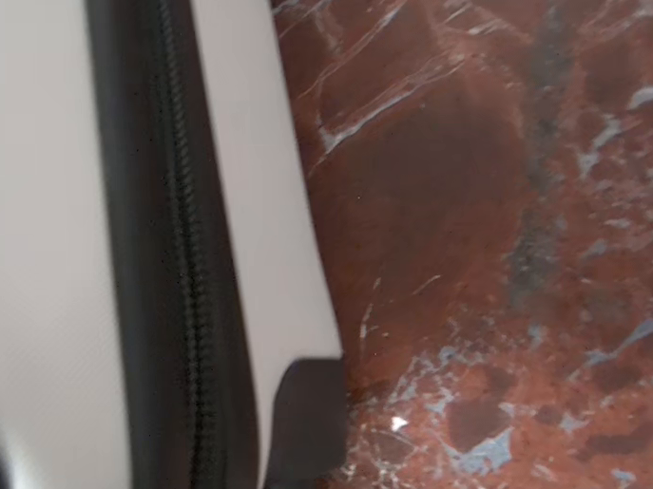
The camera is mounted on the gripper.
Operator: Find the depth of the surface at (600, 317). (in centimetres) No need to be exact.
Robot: about 19 centimetres
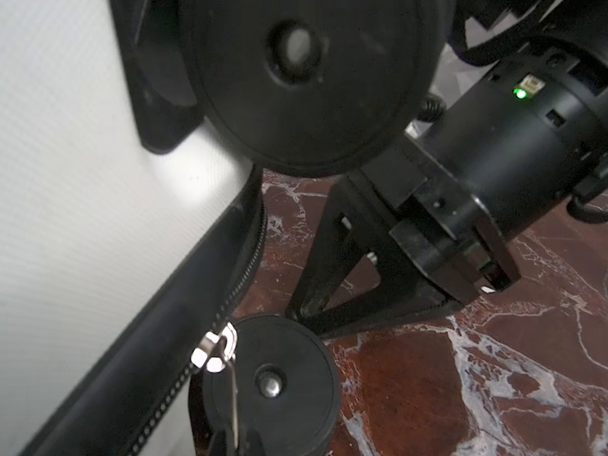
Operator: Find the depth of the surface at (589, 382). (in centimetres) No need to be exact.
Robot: about 22 centimetres
